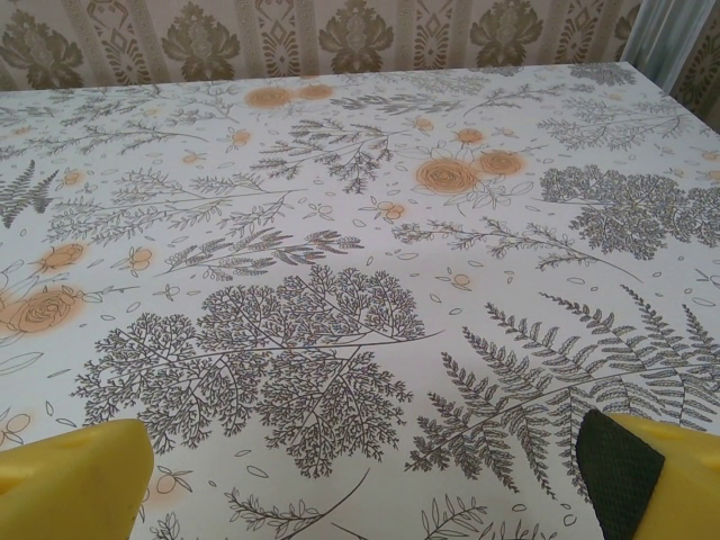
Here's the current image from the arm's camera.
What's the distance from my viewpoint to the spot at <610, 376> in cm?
I'd say 18.8 cm.

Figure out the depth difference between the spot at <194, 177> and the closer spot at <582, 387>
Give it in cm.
It's 11.0 cm farther away.

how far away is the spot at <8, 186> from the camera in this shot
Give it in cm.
About 29.1 cm.

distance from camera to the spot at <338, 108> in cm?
The camera is 35.8 cm from the spot at <338, 108>.

